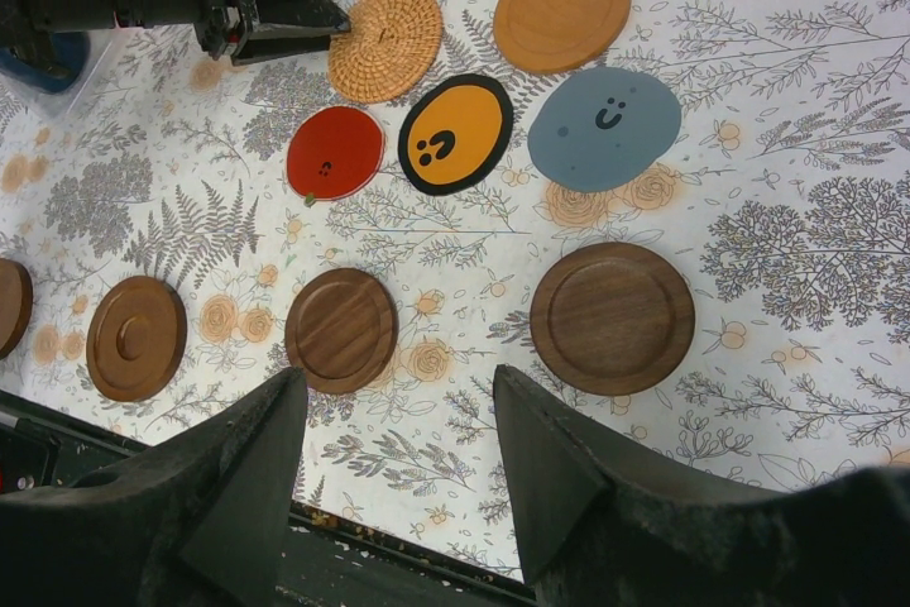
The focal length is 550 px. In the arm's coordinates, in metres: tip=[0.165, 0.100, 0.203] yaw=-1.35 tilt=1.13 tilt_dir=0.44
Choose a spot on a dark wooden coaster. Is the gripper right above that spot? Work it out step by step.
Dark wooden coaster: pixel (138, 331)
Going straight down, the gripper lands at: (542, 402)
Gap right in the picture ≈ -0.338 m
Gap up in the picture ≈ 0.067 m
Picture right, in the arm's axes = (cos(yaw), sin(yaw)) = (cos(-1.35), sin(-1.35)) = (0.219, -0.976)
Picture up, in the arm's axes = (-sin(yaw), cos(yaw)) = (0.976, 0.219)
Move = gap right × picture right + gap up × picture up = -0.338 × (0.219, -0.976) + 0.067 × (0.976, 0.219) = (-0.009, 0.345) m
New position = tip + move = (0.165, 0.100) + (-0.009, 0.345) = (0.156, 0.445) m
Distance to move = √((-0.009)² + 0.345²) = 0.345 m
Lined up (within 0.02 m)? 0.345 ≥ 0.02, so no
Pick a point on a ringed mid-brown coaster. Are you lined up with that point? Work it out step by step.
Ringed mid-brown coaster: pixel (551, 32)
Going straight down, the gripper lands at: (542, 402)
Gap right in the picture ≈ 0.022 m
Gap up in the picture ≈ 0.244 m
Picture right, in the arm's axes = (cos(yaw), sin(yaw)) = (cos(-1.35), sin(-1.35)) = (0.219, -0.976)
Picture up, in the arm's axes = (-sin(yaw), cos(yaw)) = (0.976, 0.219)
Move = gap right × picture right + gap up × picture up = 0.022 × (0.219, -0.976) + 0.244 × (0.976, 0.219) = (0.243, 0.032) m
New position = tip + move = (0.165, 0.100) + (0.243, 0.032) = (0.408, 0.132) m
Distance to move = √(0.243² + 0.032²) = 0.245 m
Lined up (within 0.02 m)? 0.245 ≥ 0.02, so no
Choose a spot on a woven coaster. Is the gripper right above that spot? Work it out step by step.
Woven coaster: pixel (383, 56)
Going straight down, the gripper lands at: (542, 402)
Gap right in the picture ≈ -0.104 m
Gap up in the picture ≈ 0.265 m
Picture right, in the arm's axes = (cos(yaw), sin(yaw)) = (cos(-1.35), sin(-1.35)) = (0.219, -0.976)
Picture up, in the arm's axes = (-sin(yaw), cos(yaw)) = (0.976, 0.219)
Move = gap right × picture right + gap up × picture up = -0.104 × (0.219, -0.976) + 0.265 × (0.976, 0.219) = (0.236, 0.160) m
New position = tip + move = (0.165, 0.100) + (0.236, 0.160) = (0.401, 0.260) m
Distance to move = √(0.236² + 0.160²) = 0.285 m
Lined up (within 0.02 m)? 0.285 ≥ 0.02, so no
